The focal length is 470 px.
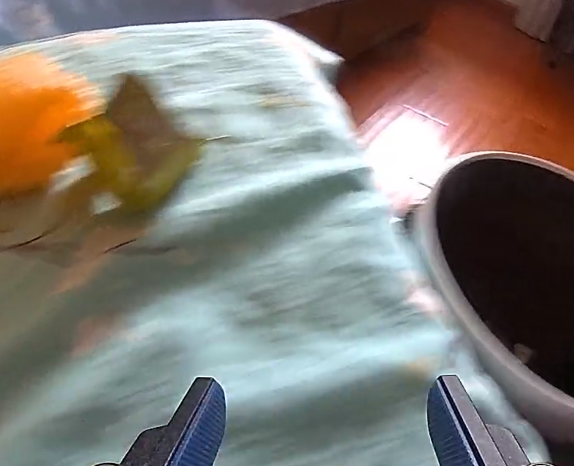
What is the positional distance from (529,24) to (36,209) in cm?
237.7

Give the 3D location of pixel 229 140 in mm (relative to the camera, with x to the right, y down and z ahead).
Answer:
(-30, -48, 243)

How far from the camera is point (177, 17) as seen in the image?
61.3 cm

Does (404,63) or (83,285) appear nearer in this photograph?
(83,285)

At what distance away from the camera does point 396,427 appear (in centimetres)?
14.3

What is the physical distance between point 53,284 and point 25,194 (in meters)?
0.064

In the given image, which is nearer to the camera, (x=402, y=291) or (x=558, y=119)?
(x=402, y=291)

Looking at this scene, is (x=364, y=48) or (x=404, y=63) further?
(x=404, y=63)

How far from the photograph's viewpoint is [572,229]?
12.38 inches

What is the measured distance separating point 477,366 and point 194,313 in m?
0.118

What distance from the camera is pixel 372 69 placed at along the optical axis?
1369 mm

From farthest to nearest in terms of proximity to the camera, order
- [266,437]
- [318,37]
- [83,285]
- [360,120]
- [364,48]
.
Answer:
[364,48]
[360,120]
[318,37]
[83,285]
[266,437]

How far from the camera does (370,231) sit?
8.10 inches

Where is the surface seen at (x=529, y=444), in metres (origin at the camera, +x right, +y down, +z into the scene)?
(0.091, 0.079, 0.149)

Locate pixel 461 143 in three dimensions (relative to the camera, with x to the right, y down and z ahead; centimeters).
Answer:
(44.7, -23.8, 115.5)

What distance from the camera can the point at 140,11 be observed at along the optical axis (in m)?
0.553

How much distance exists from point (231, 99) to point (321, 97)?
56 mm

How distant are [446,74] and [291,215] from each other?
1435 mm

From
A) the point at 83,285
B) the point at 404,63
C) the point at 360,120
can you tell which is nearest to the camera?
the point at 83,285

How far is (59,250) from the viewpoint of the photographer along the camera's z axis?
18.6 centimetres

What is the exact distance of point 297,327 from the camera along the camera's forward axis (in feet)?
0.563

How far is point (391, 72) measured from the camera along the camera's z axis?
4.510ft

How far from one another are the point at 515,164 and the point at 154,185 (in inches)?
9.82
